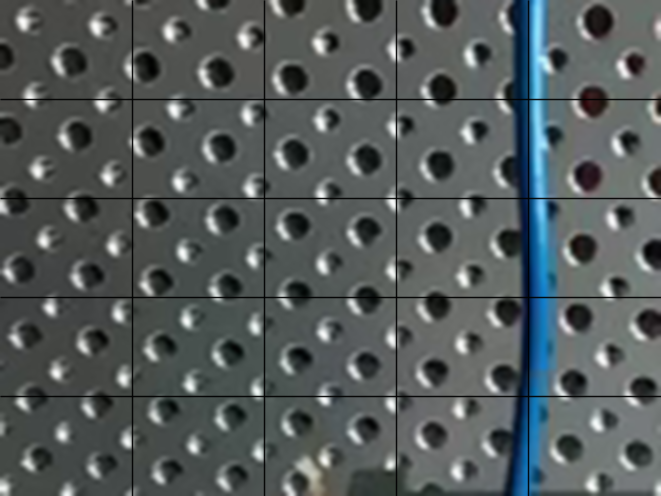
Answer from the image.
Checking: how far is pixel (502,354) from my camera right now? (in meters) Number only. 0.365
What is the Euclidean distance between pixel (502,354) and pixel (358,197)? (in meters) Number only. 0.059
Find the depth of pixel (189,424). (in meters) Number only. 0.397
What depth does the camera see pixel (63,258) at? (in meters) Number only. 0.391
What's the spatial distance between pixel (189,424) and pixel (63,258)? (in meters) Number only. 0.059
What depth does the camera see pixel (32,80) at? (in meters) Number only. 0.378
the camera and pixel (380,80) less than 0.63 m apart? Yes
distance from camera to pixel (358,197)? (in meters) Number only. 0.363
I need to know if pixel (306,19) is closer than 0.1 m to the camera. No
